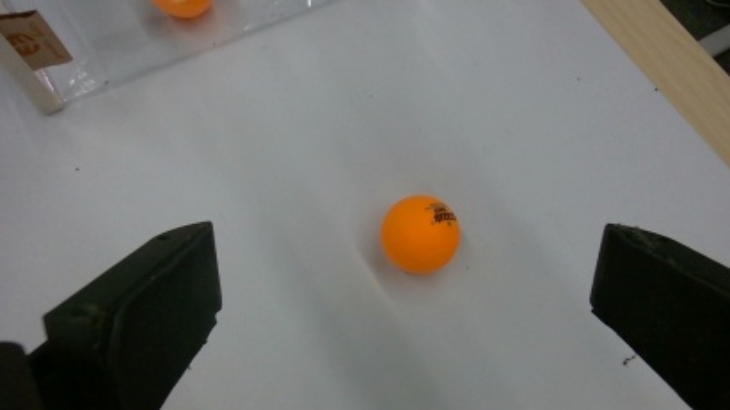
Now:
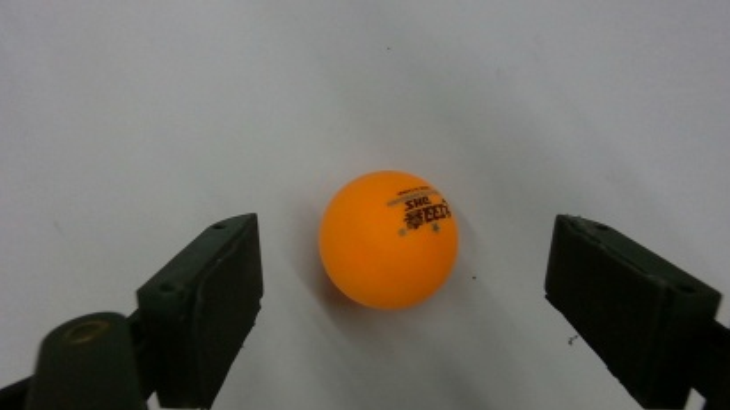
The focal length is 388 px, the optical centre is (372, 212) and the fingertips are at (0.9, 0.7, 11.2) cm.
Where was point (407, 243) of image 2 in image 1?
[434, 229]
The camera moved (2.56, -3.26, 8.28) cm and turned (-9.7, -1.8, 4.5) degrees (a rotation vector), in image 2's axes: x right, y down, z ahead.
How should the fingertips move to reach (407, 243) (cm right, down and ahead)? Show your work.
Same point in image 1: (434, 229)
Lens distortion: small
Corrected for the turn = (434, 229) rotated by (9.7, 1.8, -4.5) degrees = (446, 158)
Parallax in y = 158 − 243 = -85 px
Pixels from centre = 158 − 212 = -54 px
Depth = (focal length × move down − pixels from centre × move ahead) ÷ parallax = (388 × (-3.26) − (-54) × 8.28) ÷ (-85) = (-1264.88 − (-447.12)) ÷ (-85) = -817.76 ÷ (-85) = 9.6 cm
Right of the camera = (x − centre x) × depth ÷ focal length = (407 − 372) × 9.6 ÷ 388 = 0.9 cm
Down from the camera = (y − centre y) × depth ÷ focal length = (243 − 212) × 9.6 ÷ 388 = 0.8 cm
From the fingertips = (right, down, depth) − fingertips = (0.9, 0.8, 9.6) − (0.9, 0.7, 11.2) = (0.0, 0.1, -1.6) cm
Between the fingers? yes
